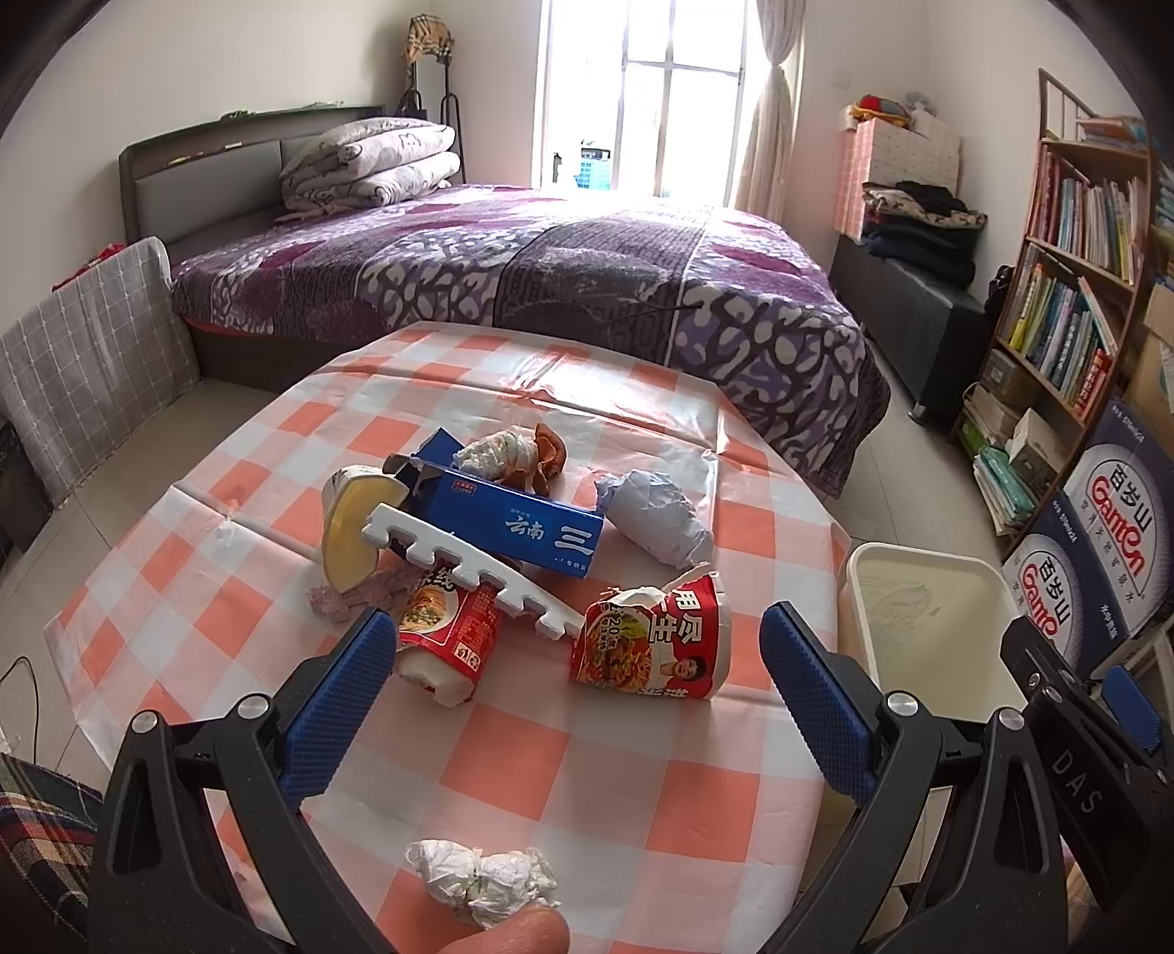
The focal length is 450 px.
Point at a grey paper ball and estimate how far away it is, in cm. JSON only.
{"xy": [654, 514], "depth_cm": 29.4}
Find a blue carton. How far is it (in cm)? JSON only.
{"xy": [514, 521], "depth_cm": 26.7}
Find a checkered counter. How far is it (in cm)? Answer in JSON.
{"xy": [661, 793], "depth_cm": 19.6}
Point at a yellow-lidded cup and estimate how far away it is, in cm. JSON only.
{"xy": [349, 528], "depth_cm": 25.0}
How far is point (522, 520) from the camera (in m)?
0.27
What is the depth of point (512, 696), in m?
0.24
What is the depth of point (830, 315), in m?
0.54
